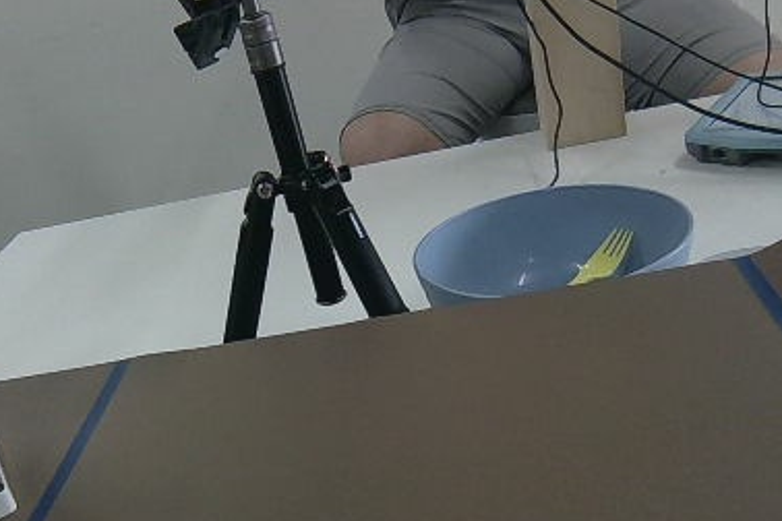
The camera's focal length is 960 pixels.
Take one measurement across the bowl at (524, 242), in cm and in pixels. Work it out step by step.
Real size ≈ 19.7 cm
Edges: (413, 263), (690, 213)
Size in the image = √((690 − 413)² + (263 − 213)²) = 281 px
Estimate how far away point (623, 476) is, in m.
0.43
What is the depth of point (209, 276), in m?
1.03
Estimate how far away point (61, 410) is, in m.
0.60
